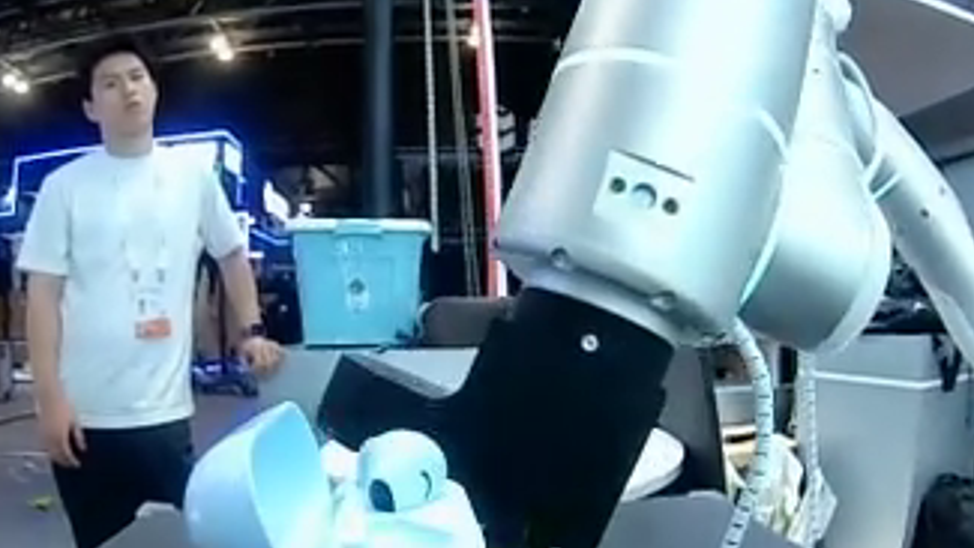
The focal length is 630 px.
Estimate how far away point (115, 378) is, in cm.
113.8
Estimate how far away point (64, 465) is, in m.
1.129
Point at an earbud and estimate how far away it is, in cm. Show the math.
Pixel: (400, 465)
Opposite edges: (358, 471), (445, 471)
Size in pixels = 445 − 358 = 87 px
True size ≈ 1.4 cm
Depth = focal length × true size ÷ size in pixels = 630 × 1.4 ÷ 87 = 10.1 cm
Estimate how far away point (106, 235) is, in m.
1.116
